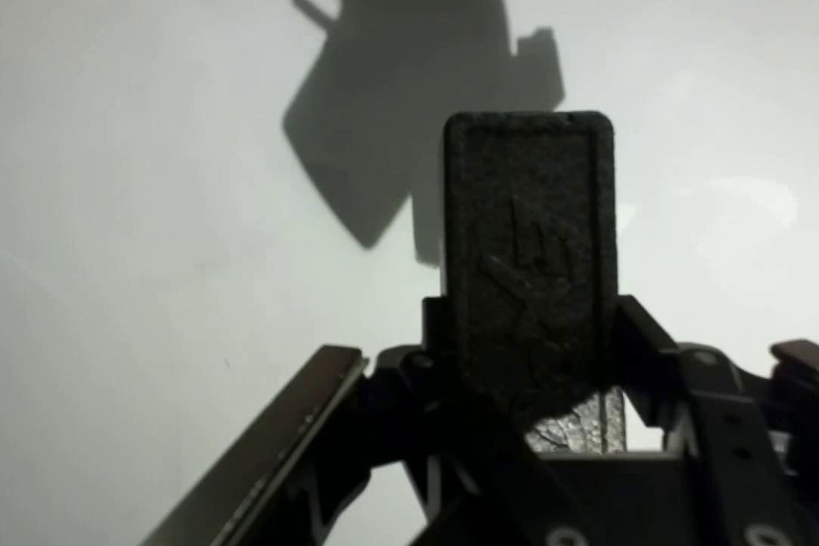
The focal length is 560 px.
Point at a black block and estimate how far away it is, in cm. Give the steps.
Position in the image: (531, 227)
Endpoints: (528, 112), (532, 427)
Size in pixels = √((532 - 528)² + (427 - 112)²) = 315 px
Actual size ≈ 9.2 cm
Depth = focal length × actual size / size in pixels = 560 × 9.2 / 315 = 16.4 cm
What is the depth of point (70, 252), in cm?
28.7
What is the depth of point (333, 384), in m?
0.111
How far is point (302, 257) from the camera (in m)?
0.292
